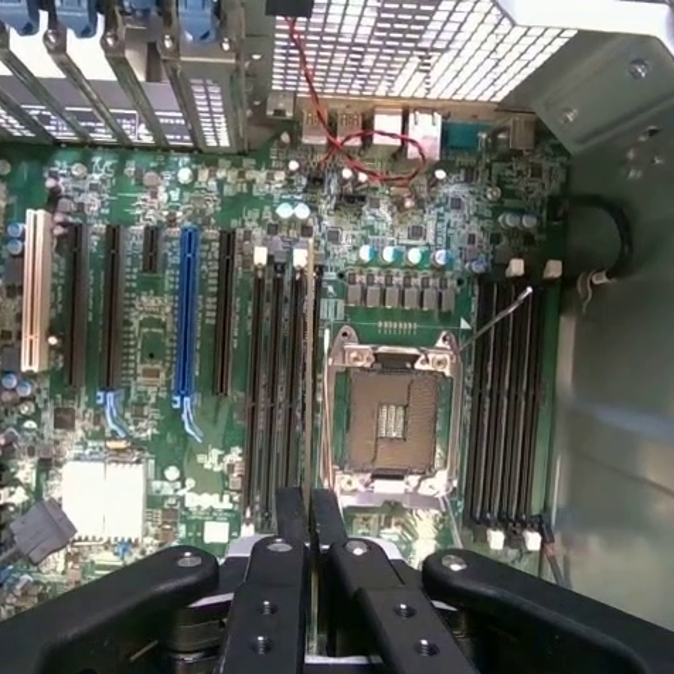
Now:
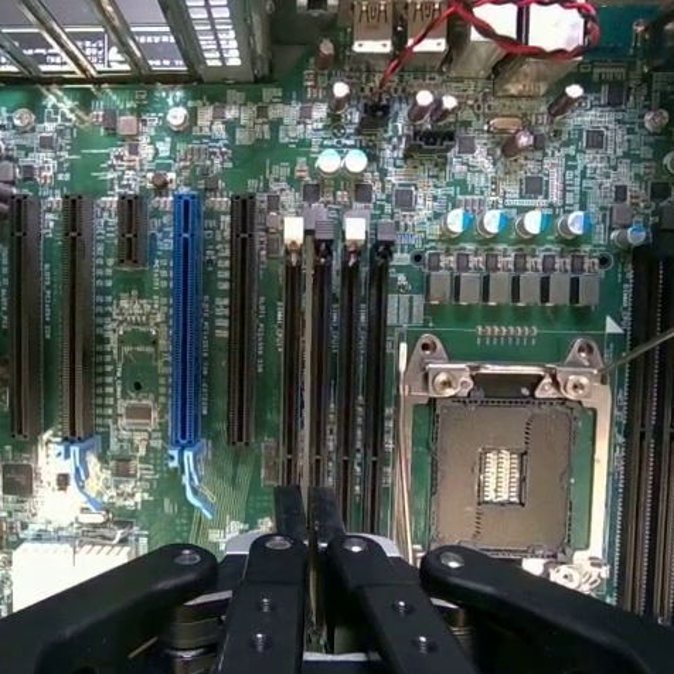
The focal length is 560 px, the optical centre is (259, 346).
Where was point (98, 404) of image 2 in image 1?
[123, 367]
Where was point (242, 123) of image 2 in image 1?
[228, 181]
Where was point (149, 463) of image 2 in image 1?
[157, 408]
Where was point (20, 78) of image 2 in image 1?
[77, 142]
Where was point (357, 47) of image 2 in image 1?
[305, 139]
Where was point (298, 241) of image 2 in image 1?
[263, 262]
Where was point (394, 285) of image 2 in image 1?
[325, 292]
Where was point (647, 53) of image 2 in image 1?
[489, 150]
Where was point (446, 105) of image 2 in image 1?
[360, 179]
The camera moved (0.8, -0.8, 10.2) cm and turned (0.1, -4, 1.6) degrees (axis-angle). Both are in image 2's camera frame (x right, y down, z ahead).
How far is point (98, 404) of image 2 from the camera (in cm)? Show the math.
In image 1: (123, 367)
Lens distortion: small
Without the rotation = (123, 367) rotated by (-0.1, 4, -1.6) degrees = (164, 371)
Shift in x = 164 - 98 = 66 px
Pixels from centre = 164 - 259 = -95 px
Depth = (focal length * move right - pixels from centre * move ahead) / shift = (560 * 0.8 - (-95) * 10.2) / 66 = (448 - (-969)) / 66 = 1417 / 66 = 21.5 cm
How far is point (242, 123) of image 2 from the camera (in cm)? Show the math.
In image 1: (228, 181)
Lens distortion: small
Without the rotation = (228, 181) rotated by (-0.1, 4, -1.6) degrees = (263, 183)
Shift in y = 183 - 123 = 60 px
Pixels from centre = 183 - 346 = -163 px
Depth = (focal length * move down - pixels from centre * move ahead) / shift = (560 * (-0.8) - (-163) * 10.2) / 60 = (-448 - (-1662.6)) / 60 = 1214.6 / 60 = 20.2 cm
